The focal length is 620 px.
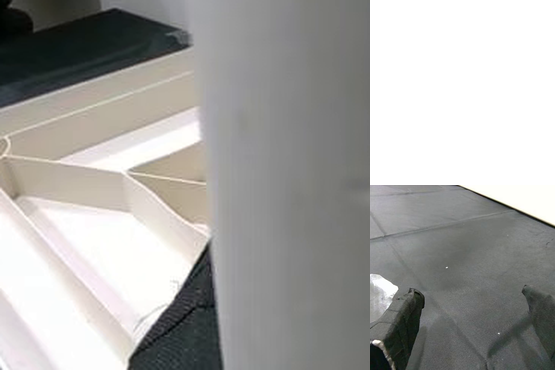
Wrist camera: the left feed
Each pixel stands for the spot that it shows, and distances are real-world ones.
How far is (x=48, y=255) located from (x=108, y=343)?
3.14 inches

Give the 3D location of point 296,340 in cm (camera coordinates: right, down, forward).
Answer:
(1.0, 1.4, 5.3)

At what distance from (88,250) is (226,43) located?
339mm

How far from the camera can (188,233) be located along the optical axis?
0.365 meters

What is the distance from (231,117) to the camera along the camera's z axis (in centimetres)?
4.8

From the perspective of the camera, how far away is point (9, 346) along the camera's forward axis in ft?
1.043

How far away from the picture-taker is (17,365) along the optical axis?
1.006 ft

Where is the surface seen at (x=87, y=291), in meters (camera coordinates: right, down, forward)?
(-0.050, 0.056, 0.337)

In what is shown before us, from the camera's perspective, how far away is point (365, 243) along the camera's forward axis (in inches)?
1.81

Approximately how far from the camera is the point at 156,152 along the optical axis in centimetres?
47.0

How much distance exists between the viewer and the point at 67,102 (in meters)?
0.523

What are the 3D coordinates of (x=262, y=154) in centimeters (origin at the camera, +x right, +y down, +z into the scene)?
(0.6, -0.2, 4.7)

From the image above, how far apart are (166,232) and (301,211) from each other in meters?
0.332

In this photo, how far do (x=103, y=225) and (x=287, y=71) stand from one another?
359mm

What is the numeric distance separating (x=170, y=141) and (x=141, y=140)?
0.079ft

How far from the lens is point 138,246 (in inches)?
14.79

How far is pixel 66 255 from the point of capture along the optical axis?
14.80 inches
